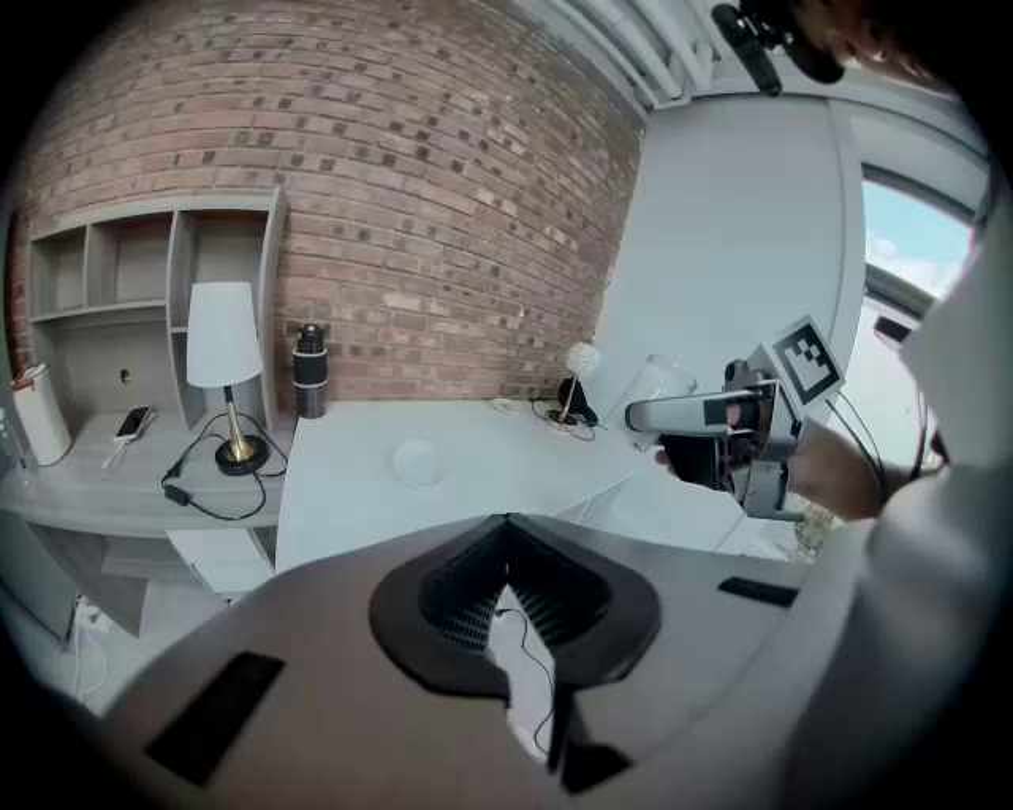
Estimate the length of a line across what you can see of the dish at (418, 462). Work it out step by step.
Physical span ≈ 11.9 cm
Edge pixels: (393, 464), (443, 464)
Apparent span = 443 - 393 = 50 px
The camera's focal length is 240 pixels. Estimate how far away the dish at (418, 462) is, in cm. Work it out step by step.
Distance from the camera = focal length · physical span / apparent span = 240 · 11.9 / 50 = 57.1 cm
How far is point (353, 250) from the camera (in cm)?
54.7
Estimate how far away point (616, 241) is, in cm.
108.2
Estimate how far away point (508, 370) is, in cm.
105.4
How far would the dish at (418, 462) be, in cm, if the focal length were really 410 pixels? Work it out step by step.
Distance from the camera = focal length · physical span / apparent span = 410 · 11.9 / 50 = 97.6 cm
